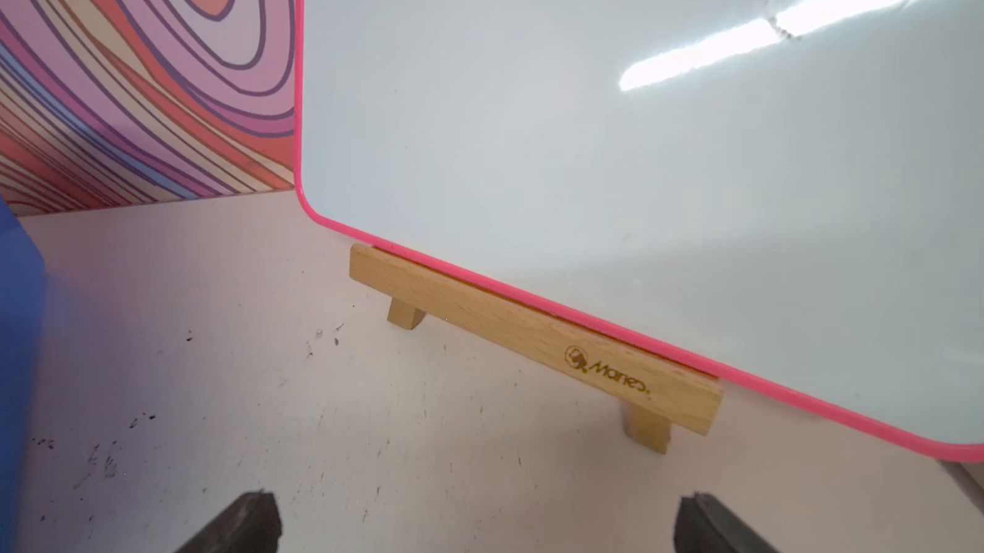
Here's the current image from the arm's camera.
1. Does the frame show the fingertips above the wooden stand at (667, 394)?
no
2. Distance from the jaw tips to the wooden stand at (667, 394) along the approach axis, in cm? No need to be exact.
about 7 centimetres
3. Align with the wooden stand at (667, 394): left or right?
right
